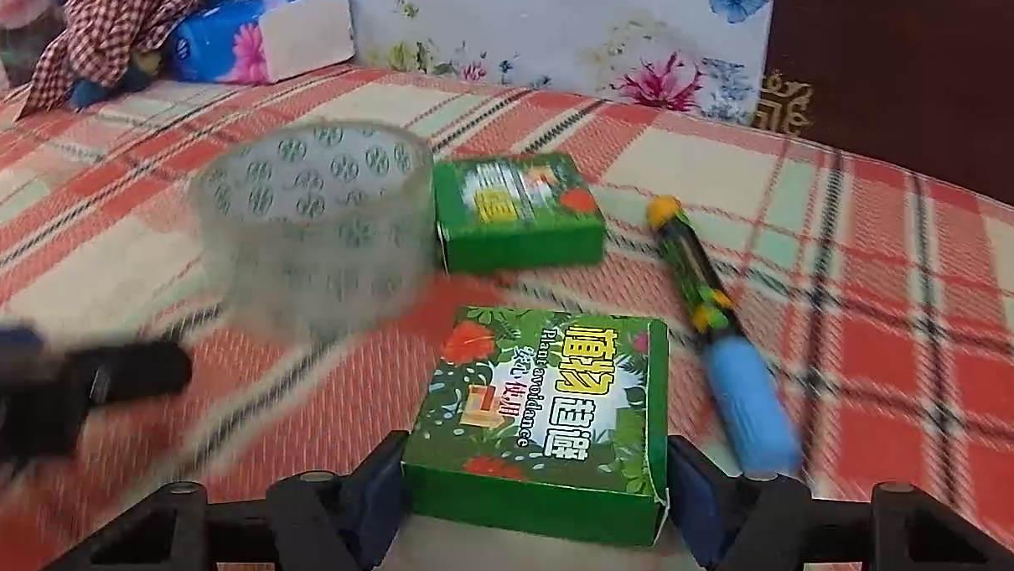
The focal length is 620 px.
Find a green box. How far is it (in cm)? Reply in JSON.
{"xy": [547, 417], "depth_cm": 13.0}
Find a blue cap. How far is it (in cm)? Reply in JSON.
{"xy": [752, 407], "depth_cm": 16.3}
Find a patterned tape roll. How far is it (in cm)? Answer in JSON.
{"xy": [317, 224], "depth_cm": 17.1}
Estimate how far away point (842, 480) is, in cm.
15.6
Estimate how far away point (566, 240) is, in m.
0.226
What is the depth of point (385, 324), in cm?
20.1
